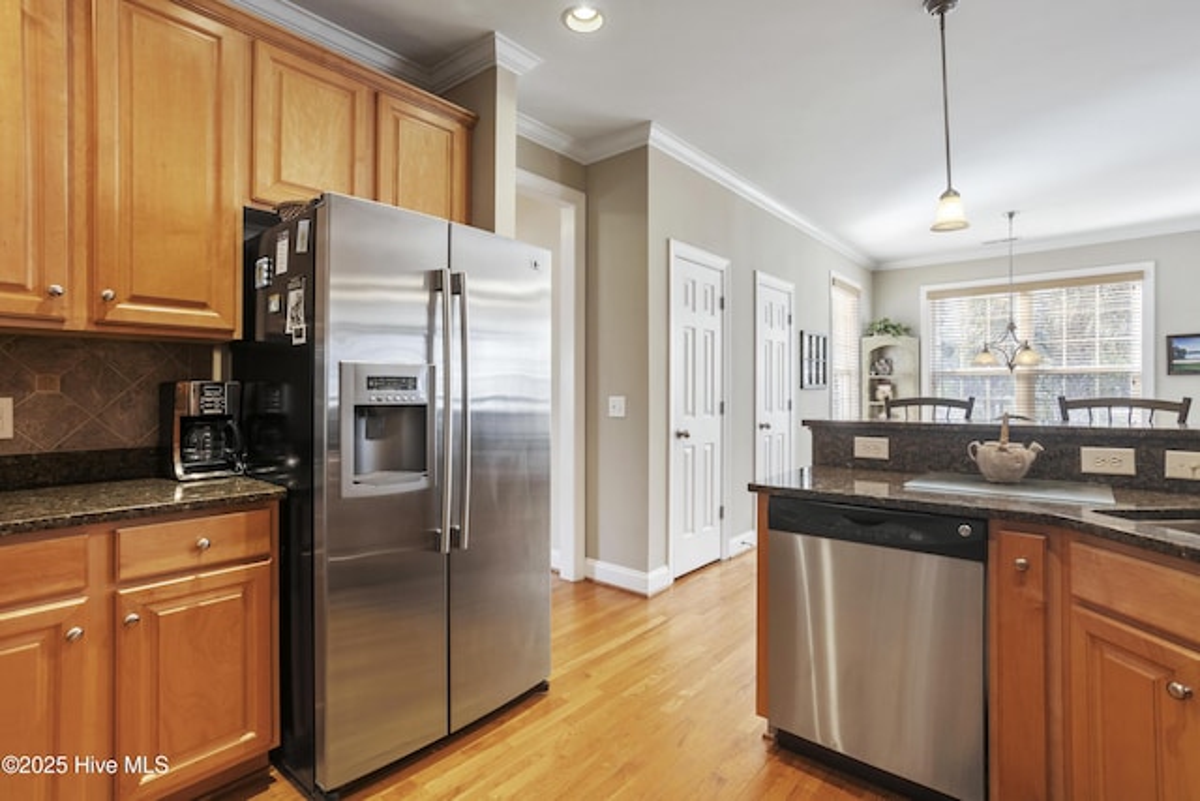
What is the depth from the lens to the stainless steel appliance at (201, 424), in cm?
200.0
